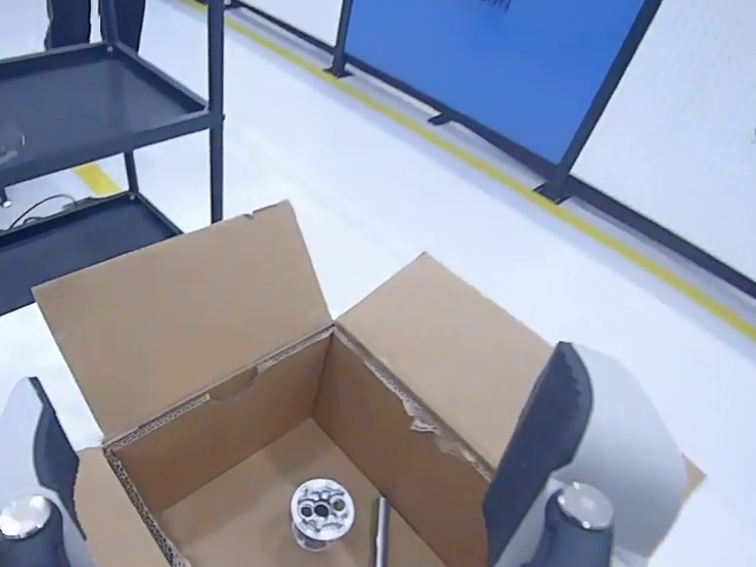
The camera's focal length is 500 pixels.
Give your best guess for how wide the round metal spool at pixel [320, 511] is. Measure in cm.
Something like 5.8 cm.
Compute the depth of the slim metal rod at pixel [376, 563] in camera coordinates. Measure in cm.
Depth: 46.0 cm.
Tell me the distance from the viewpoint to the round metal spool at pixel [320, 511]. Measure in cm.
Somewhere near 44.2 cm.
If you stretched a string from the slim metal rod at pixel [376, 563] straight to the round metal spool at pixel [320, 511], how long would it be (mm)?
Close to 78 mm.
